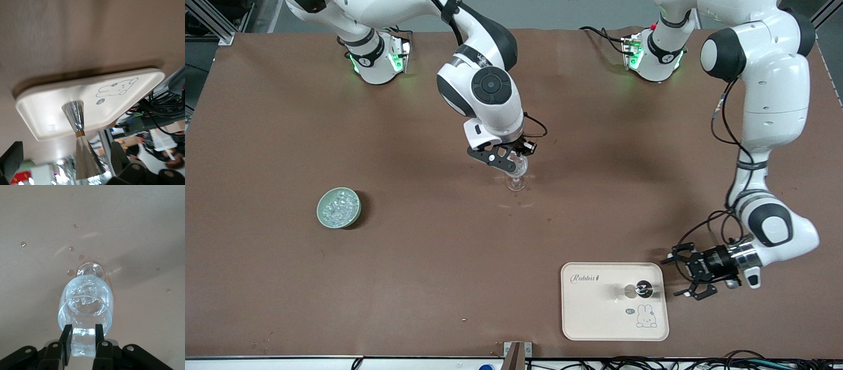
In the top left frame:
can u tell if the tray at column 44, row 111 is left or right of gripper Left
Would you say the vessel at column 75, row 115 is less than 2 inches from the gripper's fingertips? No
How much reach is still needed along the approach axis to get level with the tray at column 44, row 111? 9.5 centimeters
